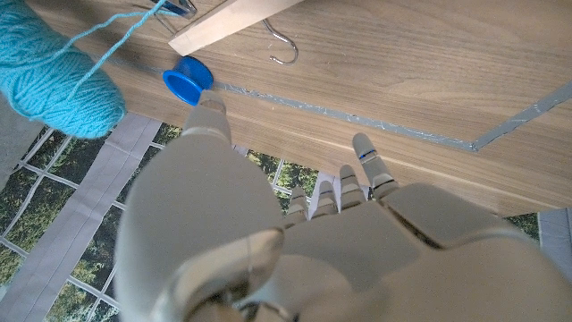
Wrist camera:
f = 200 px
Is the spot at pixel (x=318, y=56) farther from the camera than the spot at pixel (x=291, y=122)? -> No.
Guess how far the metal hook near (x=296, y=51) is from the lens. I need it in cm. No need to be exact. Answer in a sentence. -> That's 27 cm.
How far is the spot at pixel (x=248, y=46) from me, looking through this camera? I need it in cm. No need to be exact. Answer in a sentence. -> The camera is 29 cm from the spot at pixel (x=248, y=46).
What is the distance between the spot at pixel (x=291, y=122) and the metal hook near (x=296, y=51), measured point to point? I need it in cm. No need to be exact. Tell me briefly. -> roughly 16 cm
